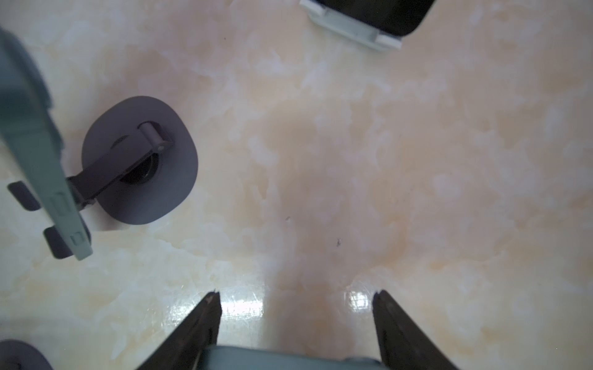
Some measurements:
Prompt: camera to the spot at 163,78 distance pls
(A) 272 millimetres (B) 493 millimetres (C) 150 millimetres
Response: C

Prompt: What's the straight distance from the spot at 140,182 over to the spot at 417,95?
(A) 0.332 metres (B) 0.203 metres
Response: B

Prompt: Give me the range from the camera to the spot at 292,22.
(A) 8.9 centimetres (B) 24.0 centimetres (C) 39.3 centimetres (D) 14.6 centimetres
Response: D

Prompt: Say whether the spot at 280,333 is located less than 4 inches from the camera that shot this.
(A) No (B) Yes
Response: A

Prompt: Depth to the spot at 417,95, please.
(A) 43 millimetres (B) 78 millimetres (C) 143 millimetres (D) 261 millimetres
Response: C

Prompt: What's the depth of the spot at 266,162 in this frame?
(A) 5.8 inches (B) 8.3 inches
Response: A

